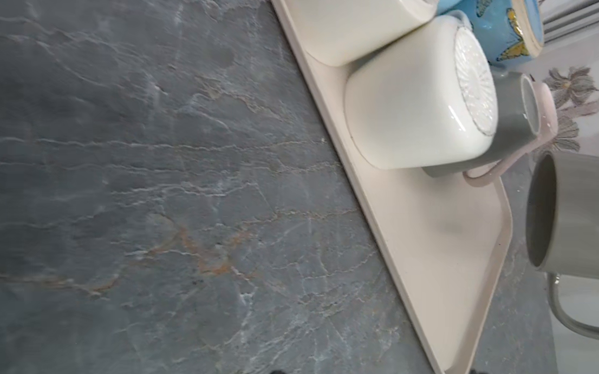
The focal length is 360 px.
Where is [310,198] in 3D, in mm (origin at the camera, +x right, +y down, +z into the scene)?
(9, 7, 232)

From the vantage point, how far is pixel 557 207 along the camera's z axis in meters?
0.20

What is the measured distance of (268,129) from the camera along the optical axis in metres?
0.22

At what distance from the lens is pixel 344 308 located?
23.6cm

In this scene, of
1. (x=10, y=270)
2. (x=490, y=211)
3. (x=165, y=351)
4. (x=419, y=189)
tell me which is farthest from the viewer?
(x=490, y=211)

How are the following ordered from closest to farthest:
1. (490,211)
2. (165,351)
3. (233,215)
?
(165,351) → (233,215) → (490,211)

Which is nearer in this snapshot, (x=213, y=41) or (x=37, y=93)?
(x=37, y=93)

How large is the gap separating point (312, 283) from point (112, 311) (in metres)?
0.10

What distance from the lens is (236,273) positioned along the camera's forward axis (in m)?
0.19

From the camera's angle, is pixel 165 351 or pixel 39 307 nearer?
pixel 39 307

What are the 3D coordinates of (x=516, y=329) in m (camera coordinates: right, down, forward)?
(0.292, 0.181, 0.441)

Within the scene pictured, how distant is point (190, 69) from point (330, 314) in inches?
5.94

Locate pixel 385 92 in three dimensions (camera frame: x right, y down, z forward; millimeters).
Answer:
(58, -58, 230)

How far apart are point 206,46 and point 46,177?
9.2 centimetres

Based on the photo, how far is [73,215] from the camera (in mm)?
154

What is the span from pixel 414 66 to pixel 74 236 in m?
0.18

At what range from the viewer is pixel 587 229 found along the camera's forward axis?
190mm

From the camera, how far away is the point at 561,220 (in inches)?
7.69

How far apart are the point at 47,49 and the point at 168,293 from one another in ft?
0.32

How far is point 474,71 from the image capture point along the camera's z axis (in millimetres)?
223

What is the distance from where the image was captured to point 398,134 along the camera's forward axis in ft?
0.76

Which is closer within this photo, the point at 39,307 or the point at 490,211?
the point at 39,307

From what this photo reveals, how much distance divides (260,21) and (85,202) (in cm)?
13.5
